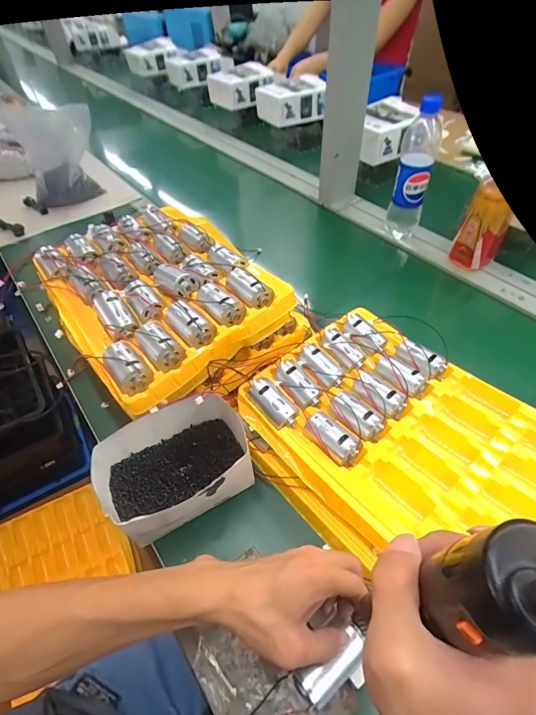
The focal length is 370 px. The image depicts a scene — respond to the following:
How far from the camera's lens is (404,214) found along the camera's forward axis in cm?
73.6

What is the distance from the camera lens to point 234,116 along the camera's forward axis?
1221 millimetres

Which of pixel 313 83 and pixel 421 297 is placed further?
pixel 313 83

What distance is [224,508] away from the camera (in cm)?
42.1

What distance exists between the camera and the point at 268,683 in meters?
0.30

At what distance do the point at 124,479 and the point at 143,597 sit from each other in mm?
150

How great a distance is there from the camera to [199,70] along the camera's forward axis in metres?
1.35

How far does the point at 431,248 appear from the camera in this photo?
0.71 metres

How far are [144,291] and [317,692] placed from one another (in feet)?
1.38

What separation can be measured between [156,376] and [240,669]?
0.902 ft

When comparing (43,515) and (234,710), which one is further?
(43,515)

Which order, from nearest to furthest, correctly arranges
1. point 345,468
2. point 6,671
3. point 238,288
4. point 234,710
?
point 6,671 < point 234,710 < point 345,468 < point 238,288

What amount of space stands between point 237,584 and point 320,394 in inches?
8.89

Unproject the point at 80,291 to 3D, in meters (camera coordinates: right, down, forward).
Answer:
(-0.249, -0.088, 0.485)

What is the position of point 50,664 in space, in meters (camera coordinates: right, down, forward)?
(-0.160, 0.226, 0.270)

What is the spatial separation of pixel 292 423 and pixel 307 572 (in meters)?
0.17

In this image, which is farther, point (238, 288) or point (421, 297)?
point (421, 297)

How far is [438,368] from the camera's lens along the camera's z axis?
0.45 metres

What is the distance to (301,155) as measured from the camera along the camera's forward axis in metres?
1.14

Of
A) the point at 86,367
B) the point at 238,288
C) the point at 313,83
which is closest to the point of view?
the point at 238,288

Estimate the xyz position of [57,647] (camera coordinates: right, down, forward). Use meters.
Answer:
(-0.155, 0.213, 0.269)

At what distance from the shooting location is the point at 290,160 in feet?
3.83

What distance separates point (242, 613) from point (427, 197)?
3.467 ft
